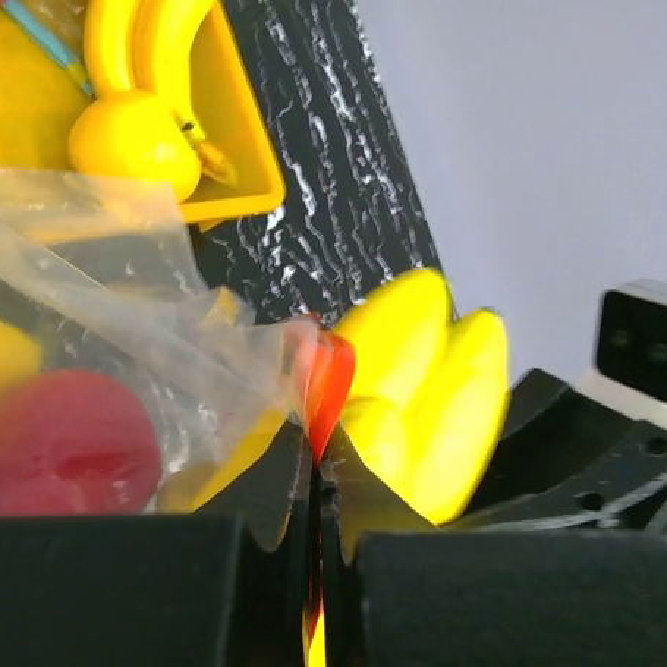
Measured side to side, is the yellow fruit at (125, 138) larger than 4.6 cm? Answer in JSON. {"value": true}
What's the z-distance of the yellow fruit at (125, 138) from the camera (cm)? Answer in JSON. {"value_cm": 34.1}
